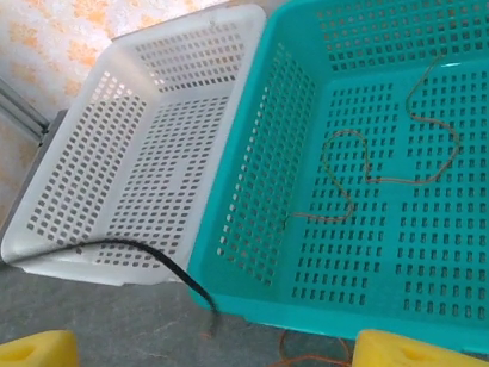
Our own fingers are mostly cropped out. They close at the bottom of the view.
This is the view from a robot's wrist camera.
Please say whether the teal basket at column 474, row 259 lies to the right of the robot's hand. Yes.
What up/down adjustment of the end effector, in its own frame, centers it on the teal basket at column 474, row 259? Down 150 millimetres.
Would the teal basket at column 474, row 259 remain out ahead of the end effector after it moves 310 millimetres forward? No.
